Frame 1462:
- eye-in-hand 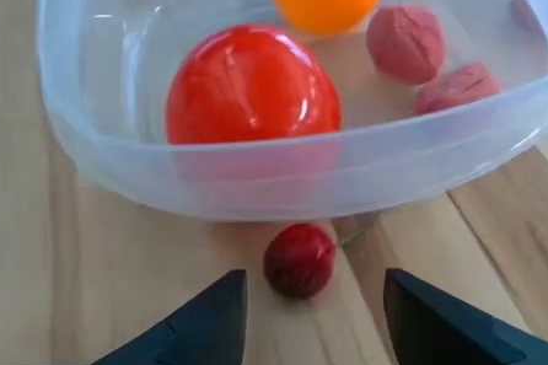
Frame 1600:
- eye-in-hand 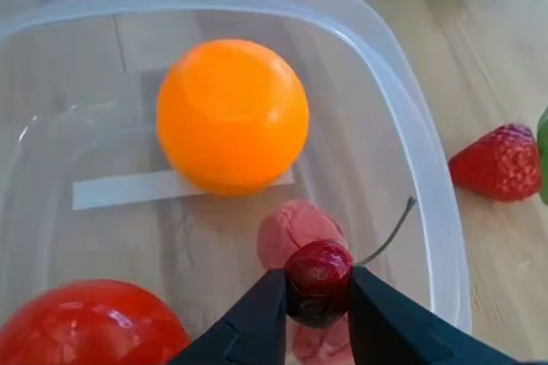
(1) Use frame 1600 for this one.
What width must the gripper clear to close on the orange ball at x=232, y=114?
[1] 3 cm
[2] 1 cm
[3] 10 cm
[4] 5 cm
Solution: [4] 5 cm
